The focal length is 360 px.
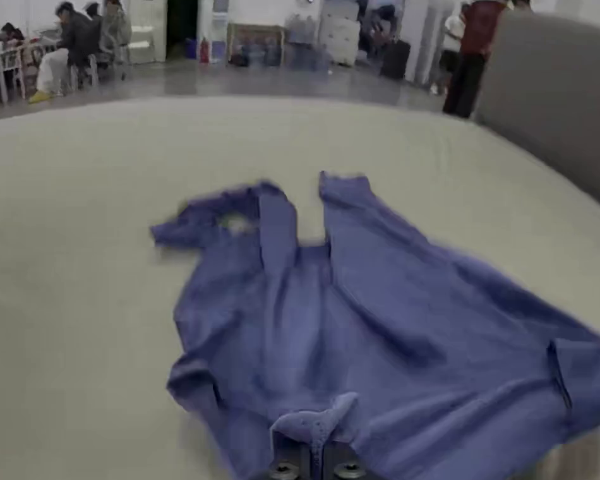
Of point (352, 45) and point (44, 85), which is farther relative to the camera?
point (352, 45)

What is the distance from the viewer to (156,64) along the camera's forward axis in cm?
557.4

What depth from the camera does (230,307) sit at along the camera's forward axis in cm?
31.5

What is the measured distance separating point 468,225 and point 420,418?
0.422 metres

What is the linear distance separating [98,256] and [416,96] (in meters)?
5.595

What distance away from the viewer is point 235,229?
0.435 m

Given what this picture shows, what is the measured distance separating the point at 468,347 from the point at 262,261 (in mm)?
222

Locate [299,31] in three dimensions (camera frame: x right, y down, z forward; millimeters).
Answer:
(-35, -3663, 5706)

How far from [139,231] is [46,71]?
4.476 m

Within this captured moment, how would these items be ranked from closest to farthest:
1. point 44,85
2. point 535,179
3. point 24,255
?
point 24,255 < point 535,179 < point 44,85

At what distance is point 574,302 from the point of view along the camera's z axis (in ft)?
1.290

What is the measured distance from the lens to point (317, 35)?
240.16 inches

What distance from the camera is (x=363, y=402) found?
0.192m

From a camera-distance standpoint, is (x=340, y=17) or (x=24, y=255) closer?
(x=24, y=255)

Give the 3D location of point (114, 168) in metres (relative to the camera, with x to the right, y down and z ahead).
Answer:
(-0.327, -0.134, 0.583)

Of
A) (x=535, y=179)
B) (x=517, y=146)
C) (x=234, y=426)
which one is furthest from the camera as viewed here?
(x=517, y=146)

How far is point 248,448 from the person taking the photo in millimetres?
206

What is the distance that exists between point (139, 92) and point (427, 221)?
4.109 meters

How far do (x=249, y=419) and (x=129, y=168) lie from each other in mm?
515

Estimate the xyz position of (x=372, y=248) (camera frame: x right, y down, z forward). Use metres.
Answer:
(0.086, 0.009, 0.424)

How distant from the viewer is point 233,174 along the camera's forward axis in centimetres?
58.9

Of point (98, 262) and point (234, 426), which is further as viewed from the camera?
point (98, 262)

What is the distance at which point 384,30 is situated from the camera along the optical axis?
6.687 metres
